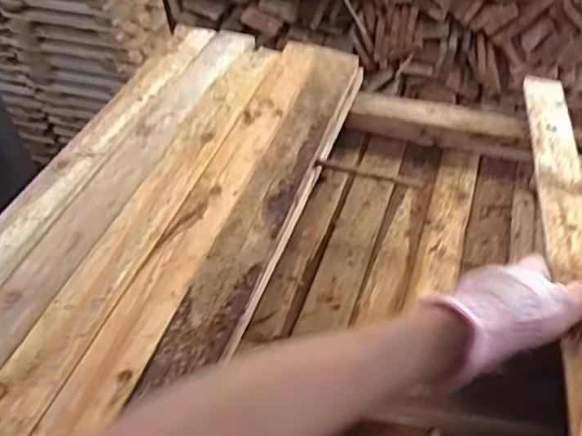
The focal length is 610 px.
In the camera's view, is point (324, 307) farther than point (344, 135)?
No

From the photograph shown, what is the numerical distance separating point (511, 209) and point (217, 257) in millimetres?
296

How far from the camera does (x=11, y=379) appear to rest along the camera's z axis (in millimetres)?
413

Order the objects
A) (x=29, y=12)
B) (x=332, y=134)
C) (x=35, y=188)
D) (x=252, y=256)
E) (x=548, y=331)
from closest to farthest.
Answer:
1. (x=548, y=331)
2. (x=252, y=256)
3. (x=35, y=188)
4. (x=332, y=134)
5. (x=29, y=12)

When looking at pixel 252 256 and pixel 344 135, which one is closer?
pixel 252 256

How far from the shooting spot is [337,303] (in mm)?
514

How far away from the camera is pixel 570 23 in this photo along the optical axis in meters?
1.174

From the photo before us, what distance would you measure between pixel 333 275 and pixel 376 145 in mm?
197

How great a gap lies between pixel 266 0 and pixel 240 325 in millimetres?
999

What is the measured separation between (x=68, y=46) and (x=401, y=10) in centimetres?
181.7

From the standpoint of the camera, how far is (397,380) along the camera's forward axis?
0.339 m

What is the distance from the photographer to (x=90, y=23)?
244.0 cm

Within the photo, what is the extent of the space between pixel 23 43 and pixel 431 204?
2387 mm

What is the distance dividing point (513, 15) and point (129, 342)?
106.2 centimetres

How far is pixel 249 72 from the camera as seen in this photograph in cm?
66.8

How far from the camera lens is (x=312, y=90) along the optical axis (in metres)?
0.635

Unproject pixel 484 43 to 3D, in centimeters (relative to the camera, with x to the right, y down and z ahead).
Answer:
(41.6, -37.0, 127.7)

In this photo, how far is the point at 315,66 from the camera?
2.203ft

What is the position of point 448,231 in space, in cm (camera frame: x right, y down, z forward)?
(15.2, 1.4, 56.7)

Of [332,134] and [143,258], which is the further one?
[332,134]

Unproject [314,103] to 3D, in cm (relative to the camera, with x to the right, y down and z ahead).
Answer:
(2.8, -11.0, 61.5)

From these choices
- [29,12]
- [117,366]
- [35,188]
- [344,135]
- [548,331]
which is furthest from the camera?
[29,12]

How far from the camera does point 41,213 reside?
1.725 ft
